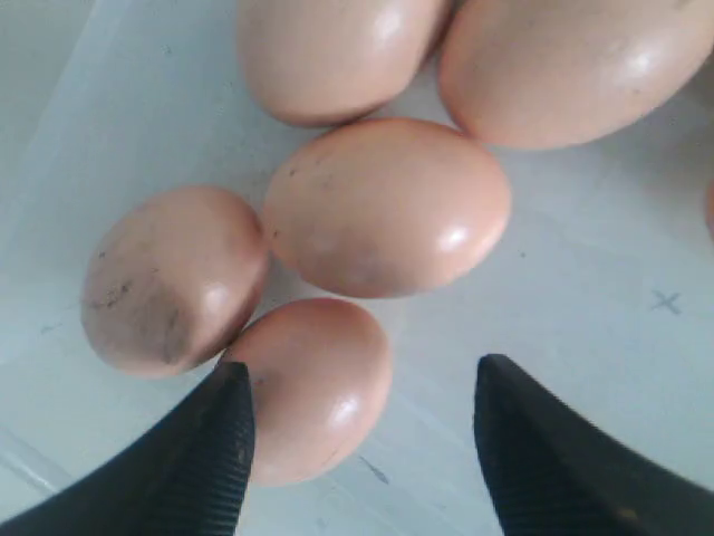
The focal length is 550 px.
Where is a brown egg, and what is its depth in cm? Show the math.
Pixel: (176, 273)
Opposite edges: (100, 355), (249, 206)
Size in pixels = √((249 - 100)² + (355 - 206)²) = 211 px
Physical size ≈ 5.3 cm
Depth = focal length × physical size / size in pixels = 550 × 5.3 / 211 = 13.8 cm
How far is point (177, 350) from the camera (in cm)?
13.6
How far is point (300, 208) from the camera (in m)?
0.123
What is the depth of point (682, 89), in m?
0.142
